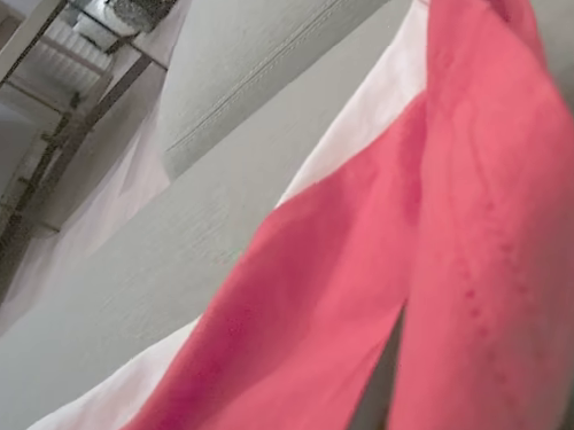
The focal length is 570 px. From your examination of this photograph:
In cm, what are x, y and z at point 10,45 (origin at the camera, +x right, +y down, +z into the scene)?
(-85.4, -54.8, 213.2)

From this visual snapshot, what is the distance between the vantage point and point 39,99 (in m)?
2.916

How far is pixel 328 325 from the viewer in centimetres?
14.0

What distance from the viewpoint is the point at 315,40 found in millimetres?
492

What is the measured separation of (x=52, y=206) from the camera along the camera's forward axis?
2.663 metres

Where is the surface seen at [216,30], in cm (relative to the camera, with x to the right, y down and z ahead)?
(-6.4, -17.9, 59.1)

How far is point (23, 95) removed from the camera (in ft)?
9.760

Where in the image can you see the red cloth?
(473,270)

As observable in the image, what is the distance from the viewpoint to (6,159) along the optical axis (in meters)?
2.755

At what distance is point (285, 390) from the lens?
0.456 feet

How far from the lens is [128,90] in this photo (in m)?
2.730
